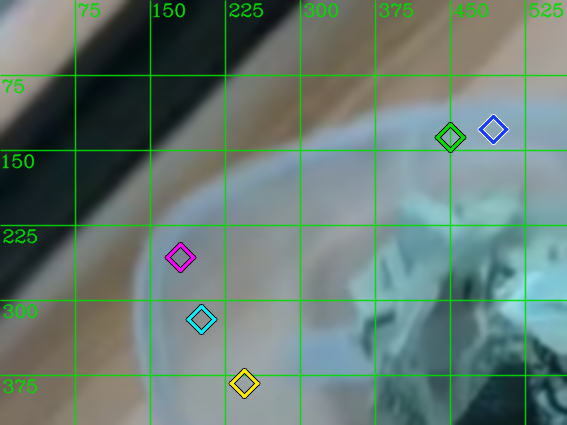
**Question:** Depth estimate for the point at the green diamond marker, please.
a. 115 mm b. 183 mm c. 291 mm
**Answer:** b

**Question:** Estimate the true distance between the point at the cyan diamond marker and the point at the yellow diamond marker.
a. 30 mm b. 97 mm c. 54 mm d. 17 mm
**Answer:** d

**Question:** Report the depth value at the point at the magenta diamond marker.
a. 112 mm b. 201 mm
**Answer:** b

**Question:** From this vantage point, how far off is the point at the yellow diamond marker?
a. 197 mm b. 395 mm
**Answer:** a

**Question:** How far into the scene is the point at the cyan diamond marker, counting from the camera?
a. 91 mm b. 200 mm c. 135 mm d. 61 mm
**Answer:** b

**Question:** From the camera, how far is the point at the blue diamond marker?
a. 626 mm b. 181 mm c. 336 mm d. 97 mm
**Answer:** b

